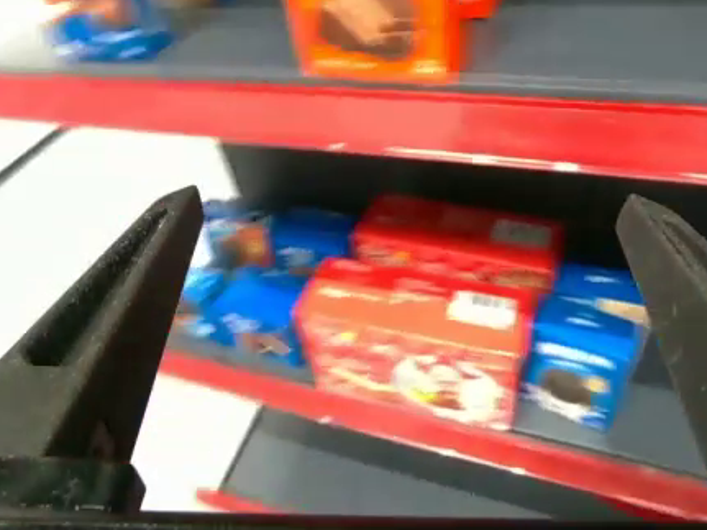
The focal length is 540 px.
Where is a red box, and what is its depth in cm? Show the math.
Pixel: (417, 338)
Edges: (295, 319), (520, 361)
Span in the image = sqrt((520 - 295)**2 + (361 - 319)**2) = 229 px
True span ~ 29.0 cm
Distance = focal length * true span / span in the image = 540 * 29.0 / 229 = 68.4 cm
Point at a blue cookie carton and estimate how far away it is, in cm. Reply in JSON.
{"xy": [588, 342], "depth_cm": 60.8}
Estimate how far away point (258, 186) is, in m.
0.917
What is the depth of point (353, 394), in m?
0.771
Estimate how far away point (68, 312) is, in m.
0.085
